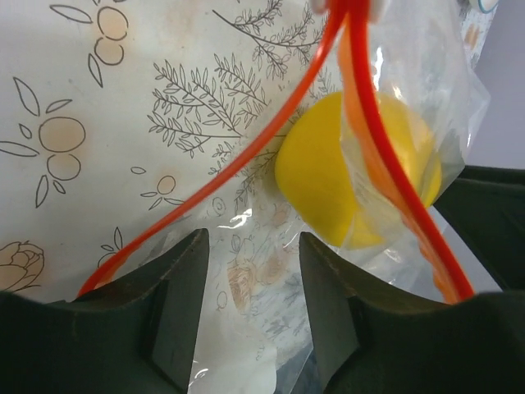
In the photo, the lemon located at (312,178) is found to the right of the gripper.
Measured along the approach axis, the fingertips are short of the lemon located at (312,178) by 0.9 inches.
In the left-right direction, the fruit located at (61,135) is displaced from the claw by 2.2 inches left.
